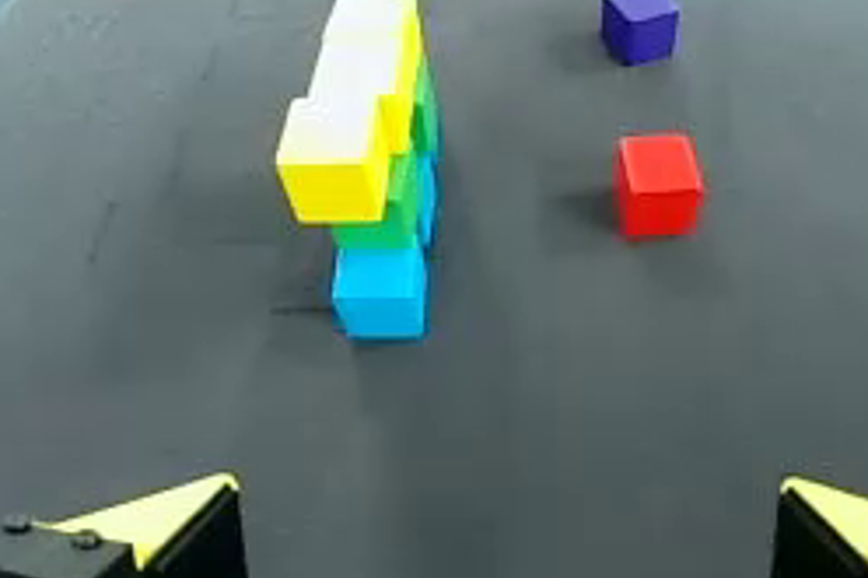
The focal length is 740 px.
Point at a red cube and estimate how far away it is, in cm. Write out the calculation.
Location: (656, 169)
Opposite edges: (659, 134), (659, 236)
Apparent size = 236 - 134 = 102 px
True size: about 4.3 cm
Distance from the camera = focal length * true size / apparent size = 740 * 4.3 / 102 = 31.2 cm
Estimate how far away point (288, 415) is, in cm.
26.7
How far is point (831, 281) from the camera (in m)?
0.294
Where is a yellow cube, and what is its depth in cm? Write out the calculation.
Location: (327, 145)
Opposite edges: (332, 103), (332, 222)
Apparent size = 222 - 103 = 119 px
True size: about 3.9 cm
Distance from the camera = focal length * true size / apparent size = 740 * 3.9 / 119 = 24.3 cm
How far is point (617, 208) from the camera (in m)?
0.322
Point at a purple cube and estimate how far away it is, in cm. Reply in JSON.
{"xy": [638, 12], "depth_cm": 36.0}
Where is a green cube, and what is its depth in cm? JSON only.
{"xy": [397, 222], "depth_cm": 26.3}
